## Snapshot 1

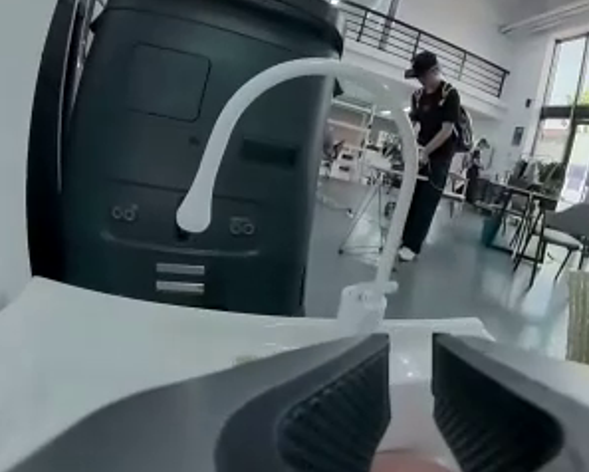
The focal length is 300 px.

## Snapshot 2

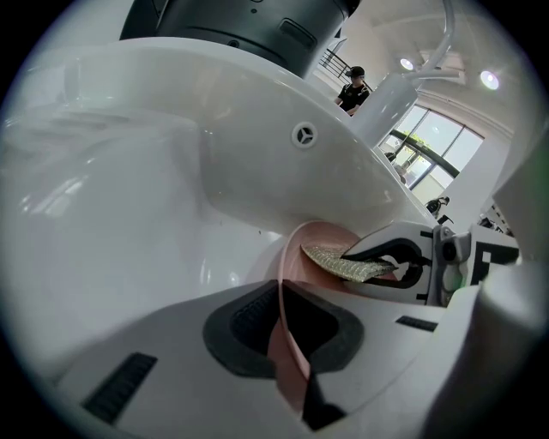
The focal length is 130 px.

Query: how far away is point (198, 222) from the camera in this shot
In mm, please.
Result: 110 mm, roughly.
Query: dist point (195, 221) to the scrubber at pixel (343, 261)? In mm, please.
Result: The distance is about 163 mm.
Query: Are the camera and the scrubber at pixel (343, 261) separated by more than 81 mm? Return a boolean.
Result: True
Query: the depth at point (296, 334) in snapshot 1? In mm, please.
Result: 421 mm from the camera.
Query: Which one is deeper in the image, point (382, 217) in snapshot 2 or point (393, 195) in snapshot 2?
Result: Point (382, 217) in snapshot 2 is deeper.
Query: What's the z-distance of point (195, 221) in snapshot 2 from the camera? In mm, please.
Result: It's about 106 mm away.
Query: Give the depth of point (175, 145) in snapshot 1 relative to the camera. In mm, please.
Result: Maybe 577 mm.
